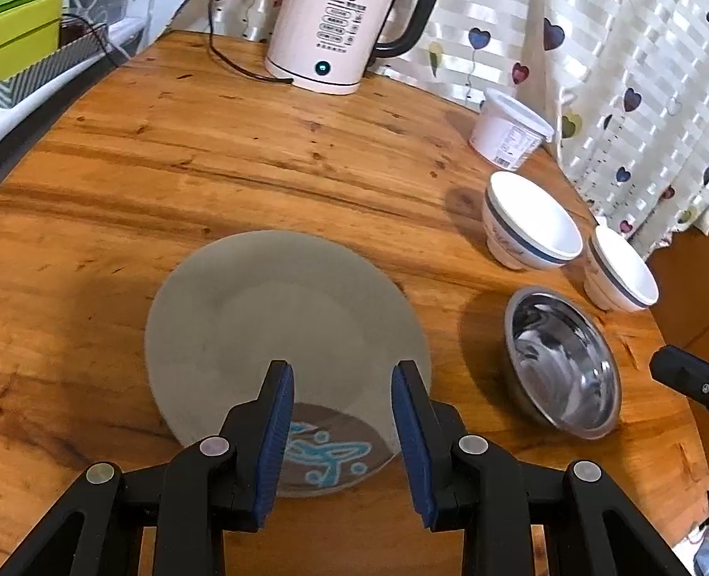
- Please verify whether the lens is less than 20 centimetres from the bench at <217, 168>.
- no
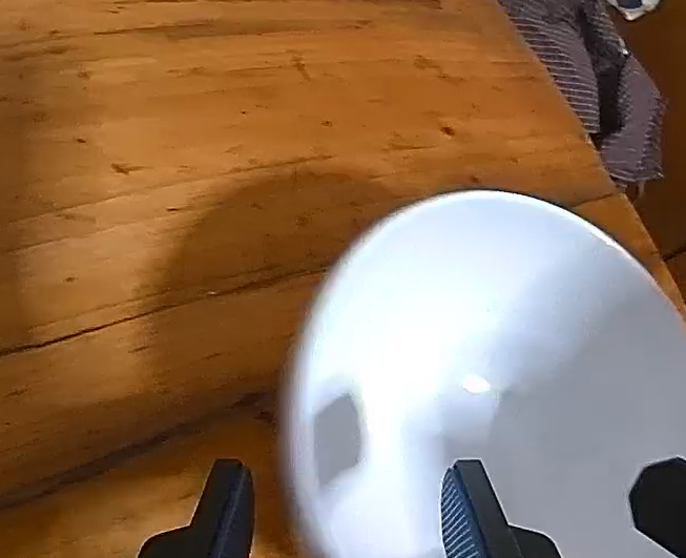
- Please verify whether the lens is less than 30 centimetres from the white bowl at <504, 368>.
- yes
